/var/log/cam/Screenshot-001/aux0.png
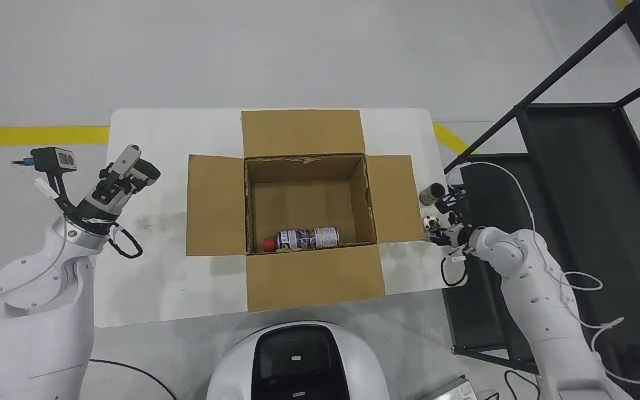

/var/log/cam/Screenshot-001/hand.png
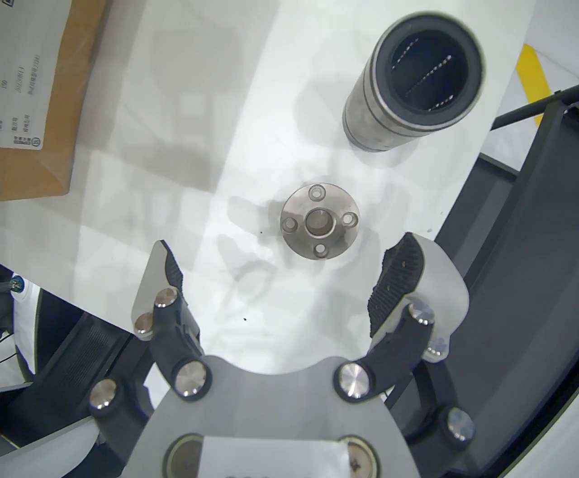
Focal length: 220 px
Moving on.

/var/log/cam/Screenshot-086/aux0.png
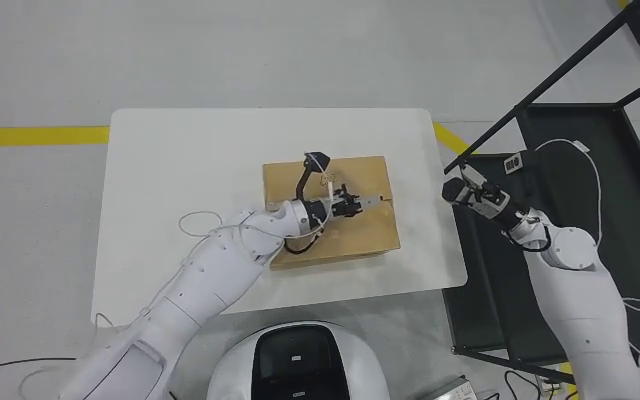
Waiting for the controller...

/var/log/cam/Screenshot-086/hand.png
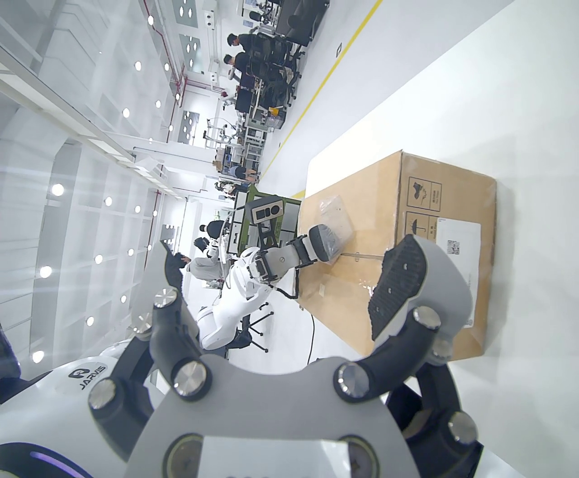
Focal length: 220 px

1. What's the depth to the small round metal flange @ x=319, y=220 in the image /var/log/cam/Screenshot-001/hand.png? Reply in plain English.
Somewhere near 6.2 inches.
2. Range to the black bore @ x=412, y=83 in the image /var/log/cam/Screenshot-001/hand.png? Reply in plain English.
4.7 inches.
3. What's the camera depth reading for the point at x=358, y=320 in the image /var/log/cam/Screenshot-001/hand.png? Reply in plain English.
Roughly 7.5 inches from the viewpoint.
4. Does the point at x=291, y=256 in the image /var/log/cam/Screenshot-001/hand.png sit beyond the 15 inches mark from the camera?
No
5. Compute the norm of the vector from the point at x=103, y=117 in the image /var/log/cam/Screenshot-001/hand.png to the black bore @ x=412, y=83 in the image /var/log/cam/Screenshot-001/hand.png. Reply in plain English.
roughly 9.4 inches
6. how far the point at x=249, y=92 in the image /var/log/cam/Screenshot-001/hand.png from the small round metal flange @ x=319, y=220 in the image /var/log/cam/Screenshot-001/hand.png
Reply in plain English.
Looks like 4.4 inches.
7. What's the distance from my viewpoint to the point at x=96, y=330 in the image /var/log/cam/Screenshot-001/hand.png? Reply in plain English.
23.0 inches from the camera.
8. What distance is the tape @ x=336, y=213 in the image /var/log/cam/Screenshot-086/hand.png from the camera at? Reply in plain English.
That's 13.7 inches.
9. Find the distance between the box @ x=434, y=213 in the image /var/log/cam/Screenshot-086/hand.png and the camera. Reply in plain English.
Estimated at 9.4 inches.
